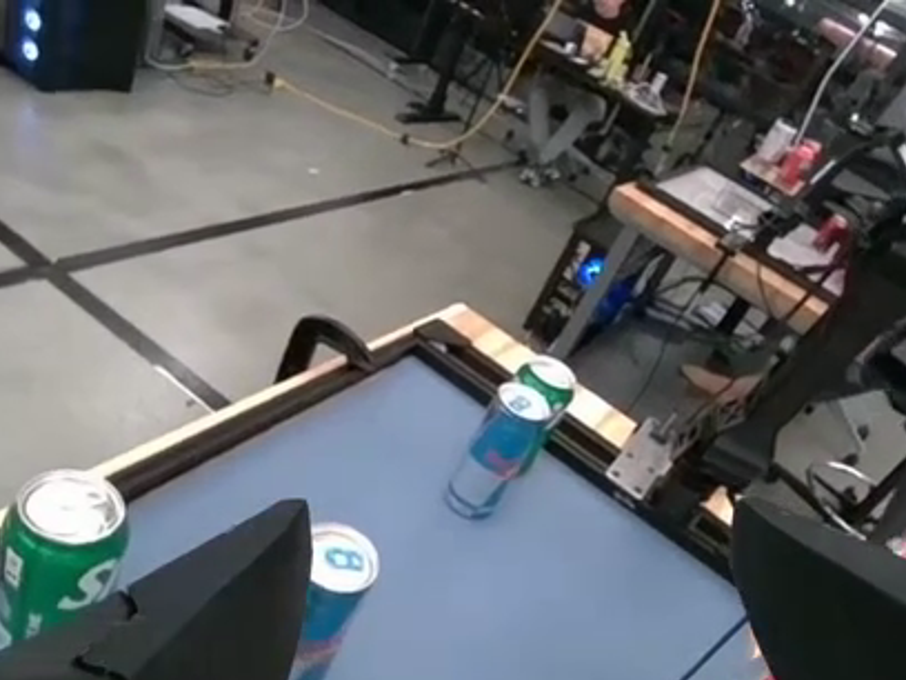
**3.1 cm of clearance, enough for the blue can at (509, 436)? (yes/no)**
no

**how long is the thing, the blue can at (509, 436)**
14.2 cm

**If I'm looking through this camera, how far away is the blue can at (509, 436)?**
65.7 cm

